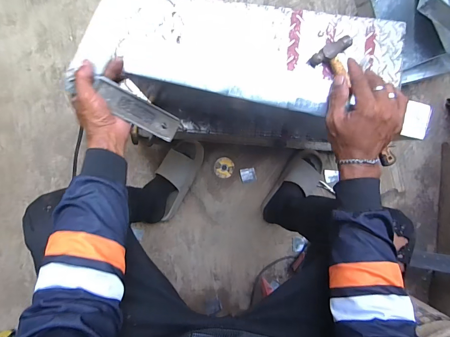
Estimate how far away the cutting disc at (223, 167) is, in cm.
96.8
